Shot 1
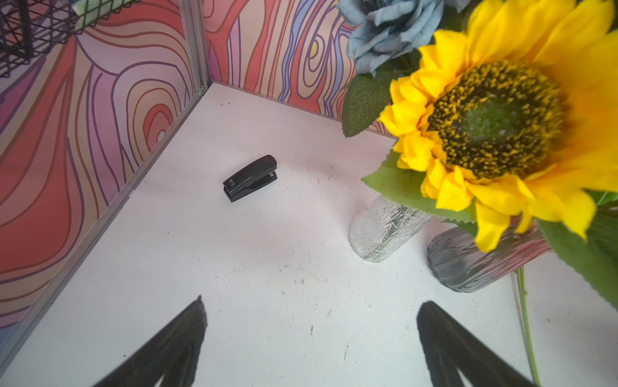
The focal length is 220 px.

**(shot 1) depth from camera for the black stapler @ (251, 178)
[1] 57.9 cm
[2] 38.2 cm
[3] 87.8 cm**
[2] 38.2 cm

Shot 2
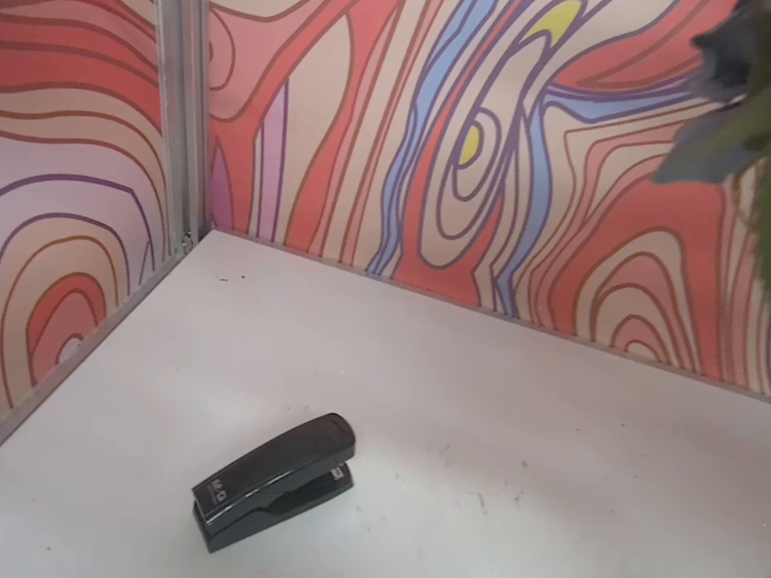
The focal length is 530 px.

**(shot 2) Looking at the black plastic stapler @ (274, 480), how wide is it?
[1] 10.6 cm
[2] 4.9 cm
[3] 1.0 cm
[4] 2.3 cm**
[2] 4.9 cm

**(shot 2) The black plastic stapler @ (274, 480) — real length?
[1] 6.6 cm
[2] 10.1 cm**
[2] 10.1 cm

